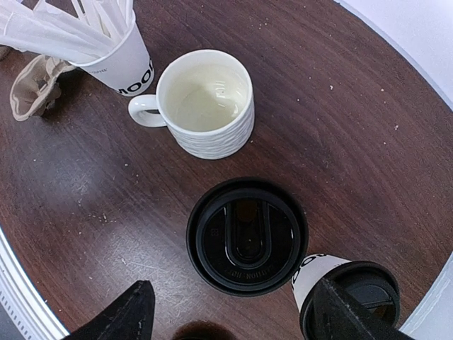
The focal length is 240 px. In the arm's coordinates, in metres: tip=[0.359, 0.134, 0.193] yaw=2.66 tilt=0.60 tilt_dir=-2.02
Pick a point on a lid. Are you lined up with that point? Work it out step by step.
Lid: at (248, 229)
Spot straight below the gripper: (235, 267)
Offset right in the picture ≈ 0.009 m
Offset up in the picture ≈ 0.025 m
Picture right, in the arm's axes = (cos(yaw), sin(yaw)) = (cos(2.66), sin(2.66)) = (-0.886, 0.463)
Picture up, in the arm's axes = (-sin(yaw), cos(yaw)) = (-0.463, -0.886)
Move = offset right × picture right + offset up × picture up = 0.009 × (-0.886, 0.463) + 0.025 × (-0.463, -0.886) = (-0.020, -0.018) m
New position = tip + move = (0.359, 0.134) + (-0.020, -0.018) = (0.339, 0.116) m
Length of the move = √((-0.020)² + (-0.018)²) = 0.027 m
Lined up (within 0.02 m)? 0.027 ≥ 0.02, so no
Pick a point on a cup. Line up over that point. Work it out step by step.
Cup: at (203, 98)
Spot straight below the gripper: (235, 267)
Offset right in the picture ≈ -0.038 m
Offset up in the picture ≈ 0.176 m
Picture right, in the arm's axes = (cos(yaw), sin(yaw)) = (cos(2.66), sin(2.66)) = (-0.886, 0.463)
Picture up, in the arm's axes = (-sin(yaw), cos(yaw)) = (-0.463, -0.886)
Move = offset right × picture right + offset up × picture up = -0.038 × (-0.886, 0.463) + 0.176 × (-0.463, -0.886) = (-0.048, -0.174) m
New position = tip + move = (0.359, 0.134) + (-0.048, -0.174) = (0.311, -0.040) m
Length of the move = √((-0.048)² + (-0.174)²) = 0.180 m
Lined up before moving (within 0.02 m)? 0.180 ≥ 0.02, so no
